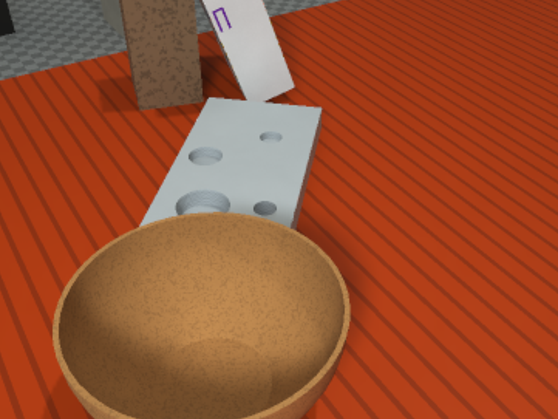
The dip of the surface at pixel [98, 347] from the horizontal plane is 59 deg.
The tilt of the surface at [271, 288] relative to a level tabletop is 56 deg.
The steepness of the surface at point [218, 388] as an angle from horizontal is 0 deg.
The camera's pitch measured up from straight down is 51 deg.
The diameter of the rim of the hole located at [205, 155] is 2 cm.
